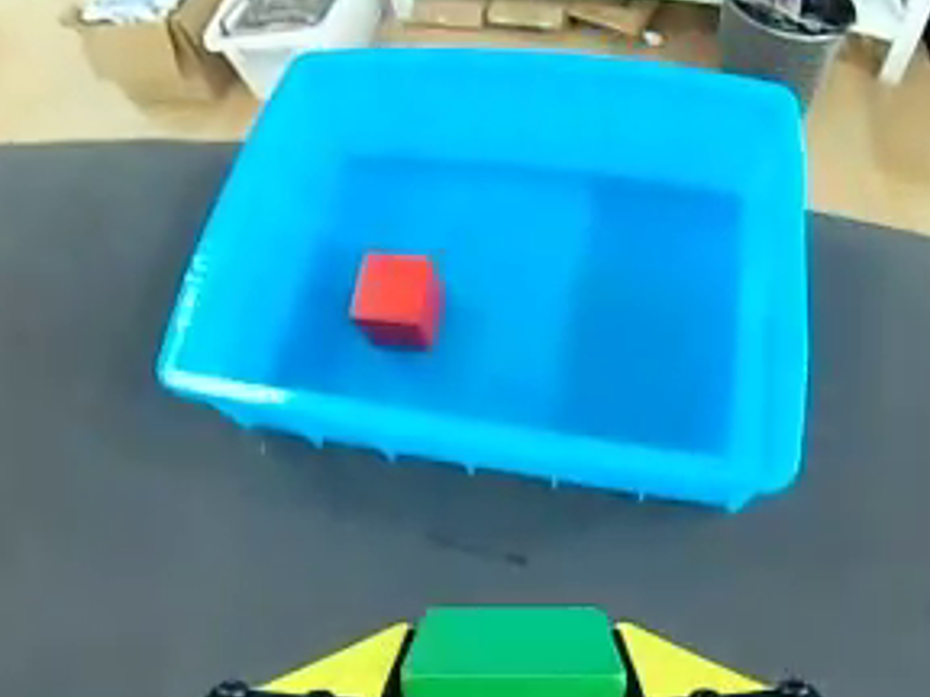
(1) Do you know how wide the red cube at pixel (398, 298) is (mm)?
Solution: Just about 34 millimeters.
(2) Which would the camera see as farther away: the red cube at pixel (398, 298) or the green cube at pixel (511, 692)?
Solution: The red cube lies farther out.
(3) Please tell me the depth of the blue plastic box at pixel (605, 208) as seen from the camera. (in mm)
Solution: Roughly 308 millimeters from the viewpoint.
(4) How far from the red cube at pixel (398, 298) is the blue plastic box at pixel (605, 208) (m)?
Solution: Somewhere around 0.107 meters.
